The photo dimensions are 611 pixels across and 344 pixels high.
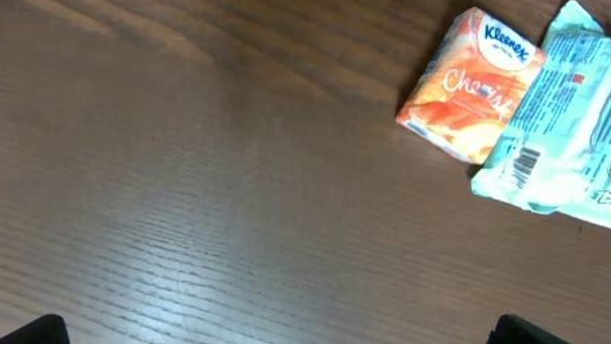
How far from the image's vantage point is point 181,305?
0.264 meters

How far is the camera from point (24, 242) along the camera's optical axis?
0.248 metres

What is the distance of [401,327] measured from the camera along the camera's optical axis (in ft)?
0.942

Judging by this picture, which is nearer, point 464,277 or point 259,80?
point 259,80

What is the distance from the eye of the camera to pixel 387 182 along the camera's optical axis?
0.916 feet

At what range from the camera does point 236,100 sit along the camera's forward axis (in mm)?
262

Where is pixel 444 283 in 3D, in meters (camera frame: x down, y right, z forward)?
(0.073, 0.090, 0.290)

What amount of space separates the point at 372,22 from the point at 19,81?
0.211 meters

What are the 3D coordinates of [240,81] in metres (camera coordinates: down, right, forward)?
(-0.054, -0.039, 0.262)

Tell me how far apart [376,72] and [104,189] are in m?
0.179

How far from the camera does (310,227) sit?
27.4 cm

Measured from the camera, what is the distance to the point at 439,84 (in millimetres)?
252

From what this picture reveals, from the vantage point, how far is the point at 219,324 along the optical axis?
0.269 meters

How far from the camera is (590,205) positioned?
260 mm

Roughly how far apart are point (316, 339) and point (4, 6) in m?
0.272

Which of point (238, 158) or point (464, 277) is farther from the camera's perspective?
point (464, 277)

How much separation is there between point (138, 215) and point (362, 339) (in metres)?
0.163

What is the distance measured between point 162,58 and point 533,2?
232 mm

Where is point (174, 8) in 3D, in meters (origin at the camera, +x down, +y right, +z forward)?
(-0.095, -0.077, 0.253)

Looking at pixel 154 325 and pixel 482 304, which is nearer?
pixel 154 325
